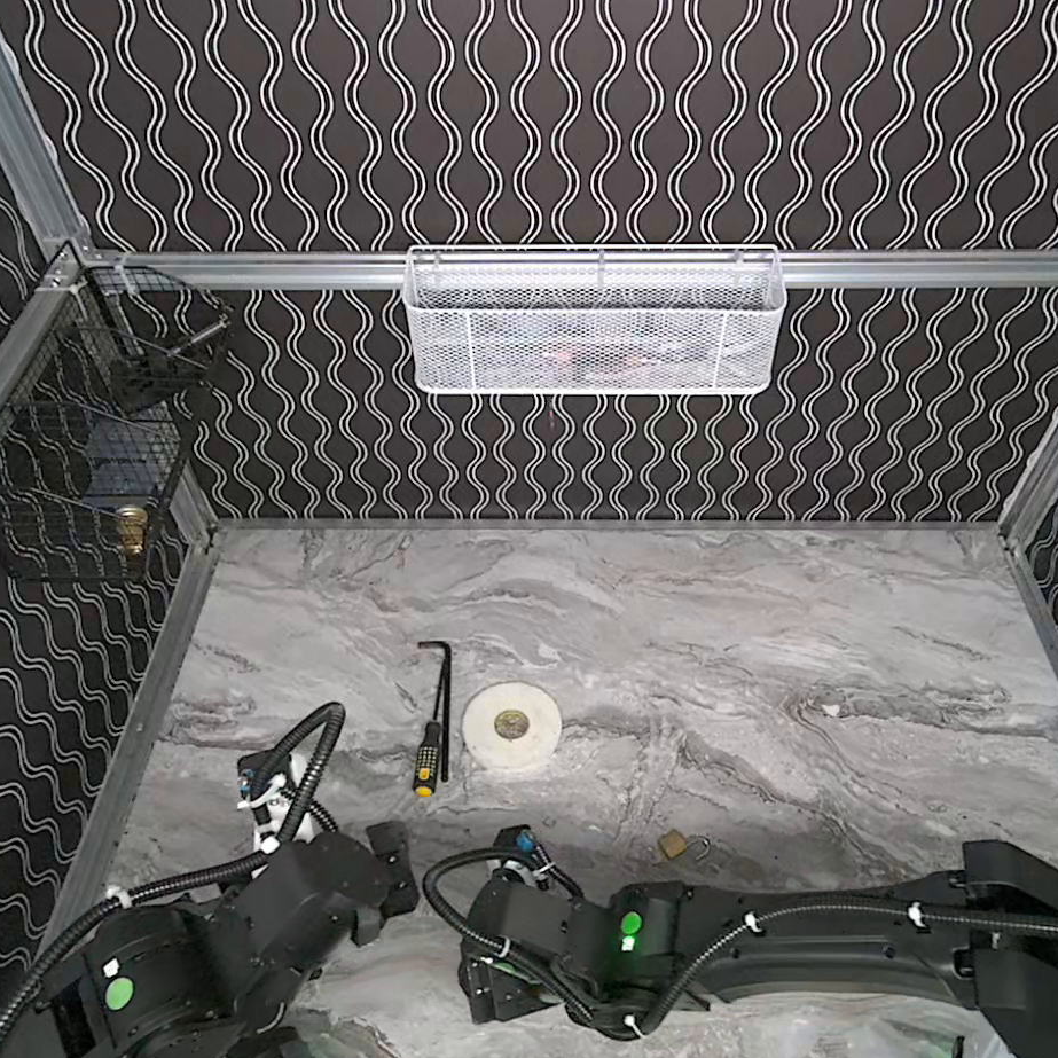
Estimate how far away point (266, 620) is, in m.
1.122
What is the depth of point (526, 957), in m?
0.584
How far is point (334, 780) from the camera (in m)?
0.975
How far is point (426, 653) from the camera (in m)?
1.082
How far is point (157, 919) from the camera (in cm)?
49.7
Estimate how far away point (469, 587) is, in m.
1.150
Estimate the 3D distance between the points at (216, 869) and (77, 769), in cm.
58.3
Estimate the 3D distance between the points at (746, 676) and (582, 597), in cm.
23.9
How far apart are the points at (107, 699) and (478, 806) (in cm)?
47.2
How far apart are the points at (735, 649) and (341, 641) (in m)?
0.506
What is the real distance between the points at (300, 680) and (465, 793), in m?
0.267
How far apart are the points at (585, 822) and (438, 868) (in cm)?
32.7
